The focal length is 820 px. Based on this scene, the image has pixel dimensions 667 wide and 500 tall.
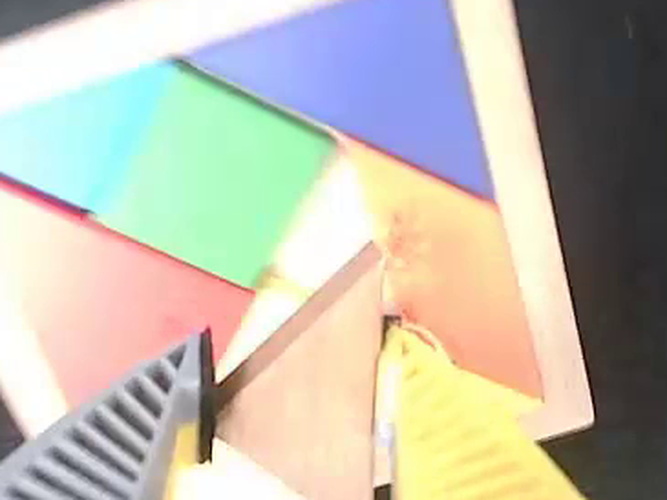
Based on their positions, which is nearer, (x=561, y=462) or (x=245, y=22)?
(x=245, y=22)

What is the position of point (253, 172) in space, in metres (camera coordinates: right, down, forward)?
(-0.016, -0.016, 0.167)

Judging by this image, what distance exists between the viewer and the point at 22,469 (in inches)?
3.69

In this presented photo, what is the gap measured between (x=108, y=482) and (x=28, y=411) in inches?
3.90

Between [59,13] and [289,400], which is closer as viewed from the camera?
[289,400]

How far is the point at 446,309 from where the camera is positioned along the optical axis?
183 millimetres

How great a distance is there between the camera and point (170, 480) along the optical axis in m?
0.102

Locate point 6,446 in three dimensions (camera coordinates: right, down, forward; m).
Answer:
(-0.077, 0.046, 0.190)

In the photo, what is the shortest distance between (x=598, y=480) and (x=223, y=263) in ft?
0.353

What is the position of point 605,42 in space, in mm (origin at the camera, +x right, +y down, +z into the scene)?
(53, -41, 166)

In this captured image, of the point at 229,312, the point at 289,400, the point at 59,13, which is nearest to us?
the point at 289,400

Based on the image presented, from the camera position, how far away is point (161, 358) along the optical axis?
0.385 feet

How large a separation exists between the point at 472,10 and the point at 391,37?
0.016 meters

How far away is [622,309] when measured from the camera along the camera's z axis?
0.620 ft

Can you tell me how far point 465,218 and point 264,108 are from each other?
48 mm

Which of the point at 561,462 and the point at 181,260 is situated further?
the point at 561,462

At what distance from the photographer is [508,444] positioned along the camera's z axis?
107 mm

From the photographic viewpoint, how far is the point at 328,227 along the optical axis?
0.173 m

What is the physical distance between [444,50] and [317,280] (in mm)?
54

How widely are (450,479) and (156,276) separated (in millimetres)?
92

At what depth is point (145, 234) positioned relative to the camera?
0.170 m

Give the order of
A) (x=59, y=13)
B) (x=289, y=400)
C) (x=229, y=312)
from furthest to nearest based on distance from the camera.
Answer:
(x=229, y=312)
(x=59, y=13)
(x=289, y=400)

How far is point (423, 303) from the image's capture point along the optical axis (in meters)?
0.182
